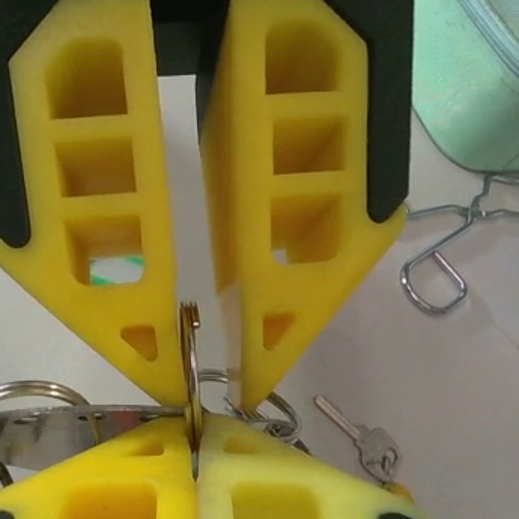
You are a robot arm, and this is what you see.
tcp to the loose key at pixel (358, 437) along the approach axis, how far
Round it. Around 15 cm
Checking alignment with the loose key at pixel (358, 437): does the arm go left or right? Right
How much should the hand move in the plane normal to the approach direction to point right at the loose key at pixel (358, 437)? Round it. 8 cm right; 15 cm down
